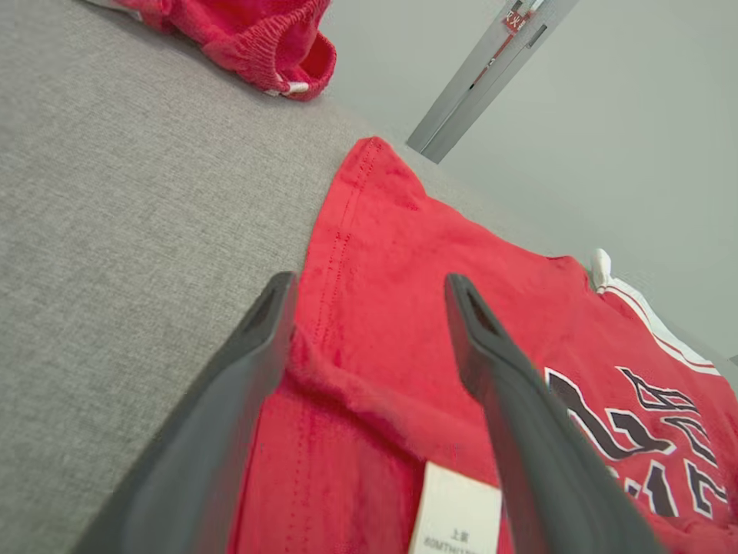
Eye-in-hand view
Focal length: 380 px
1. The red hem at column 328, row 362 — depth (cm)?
14.1 centimeters.
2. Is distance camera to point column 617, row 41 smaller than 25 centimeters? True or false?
False.
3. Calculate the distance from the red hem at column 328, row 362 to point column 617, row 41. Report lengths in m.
0.638 meters.
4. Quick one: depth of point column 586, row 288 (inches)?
11.1 inches.
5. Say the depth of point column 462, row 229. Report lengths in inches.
9.5 inches.
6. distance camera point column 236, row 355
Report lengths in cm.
7.6 centimeters.
